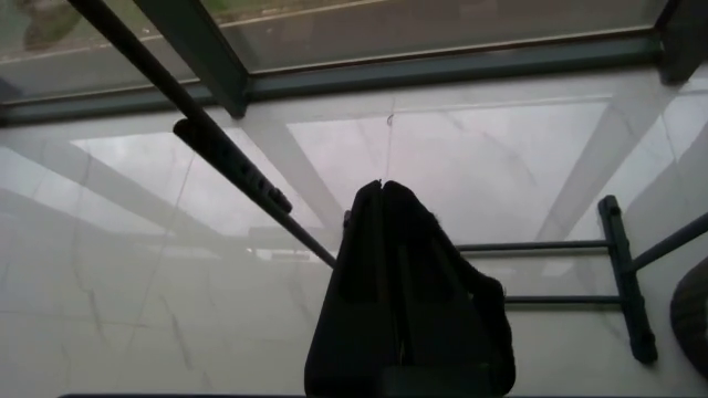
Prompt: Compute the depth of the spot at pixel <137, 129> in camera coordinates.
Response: 157.2 centimeters.

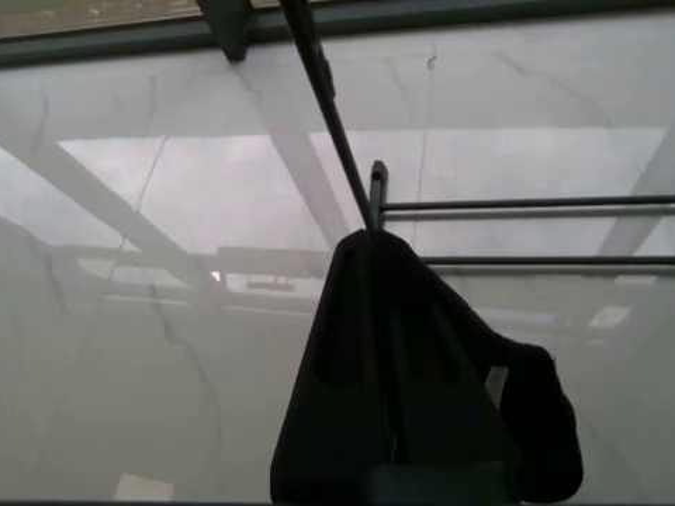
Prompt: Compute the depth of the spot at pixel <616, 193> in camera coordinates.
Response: 101.6 centimeters.

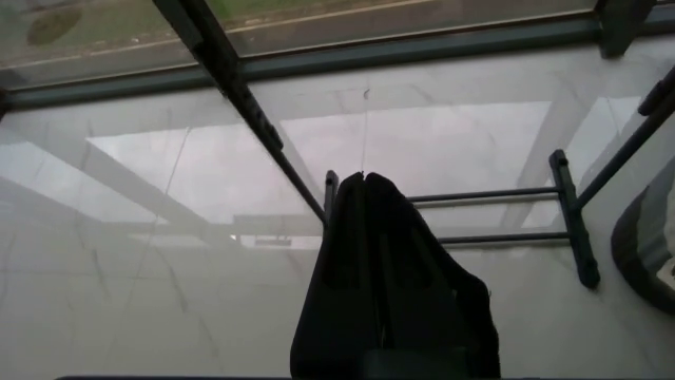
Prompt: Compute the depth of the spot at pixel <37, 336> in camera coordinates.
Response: 121.0 centimeters.

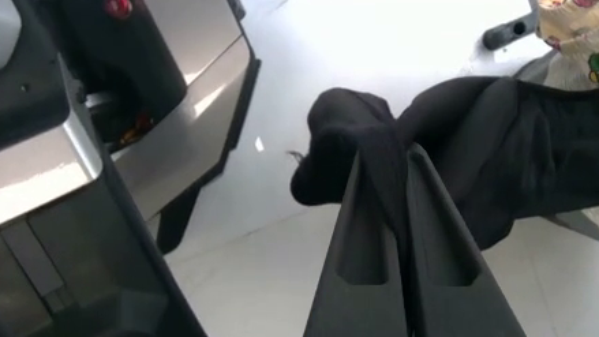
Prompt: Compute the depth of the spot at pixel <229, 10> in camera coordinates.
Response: 54.4 centimeters.

